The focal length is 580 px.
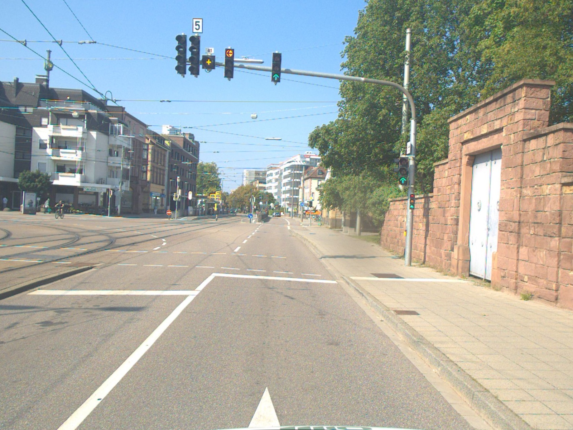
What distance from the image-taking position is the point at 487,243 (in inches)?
522

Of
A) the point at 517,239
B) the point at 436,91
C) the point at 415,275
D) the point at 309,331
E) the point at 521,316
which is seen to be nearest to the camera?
the point at 309,331

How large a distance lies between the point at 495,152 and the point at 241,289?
6.55m

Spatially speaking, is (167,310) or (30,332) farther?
(167,310)

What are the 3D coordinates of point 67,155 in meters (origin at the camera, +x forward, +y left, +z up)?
(71.32, 26.79, 6.93)

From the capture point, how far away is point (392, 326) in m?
8.02

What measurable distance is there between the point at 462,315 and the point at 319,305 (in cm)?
246

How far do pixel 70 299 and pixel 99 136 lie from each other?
68.9m

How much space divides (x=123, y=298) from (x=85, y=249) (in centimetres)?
1083

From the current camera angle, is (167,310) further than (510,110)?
No

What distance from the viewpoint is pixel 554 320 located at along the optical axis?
7938mm

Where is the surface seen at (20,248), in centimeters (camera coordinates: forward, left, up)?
(1930, 882, -104)

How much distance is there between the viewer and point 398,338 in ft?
23.6

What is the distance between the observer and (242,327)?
7.64 metres

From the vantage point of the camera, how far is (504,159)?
493 inches

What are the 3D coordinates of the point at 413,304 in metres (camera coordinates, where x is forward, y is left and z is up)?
(9.30, -2.06, -1.37)

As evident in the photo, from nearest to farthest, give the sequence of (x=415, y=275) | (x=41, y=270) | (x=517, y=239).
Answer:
(x=517, y=239) < (x=41, y=270) < (x=415, y=275)

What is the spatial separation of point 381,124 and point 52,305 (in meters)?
21.1

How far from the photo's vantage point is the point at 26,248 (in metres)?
18.9

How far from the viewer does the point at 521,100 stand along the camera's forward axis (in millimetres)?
11014

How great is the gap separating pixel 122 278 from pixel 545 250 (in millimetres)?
8305

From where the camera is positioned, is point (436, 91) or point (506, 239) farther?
point (436, 91)

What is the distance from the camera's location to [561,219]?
9340 millimetres
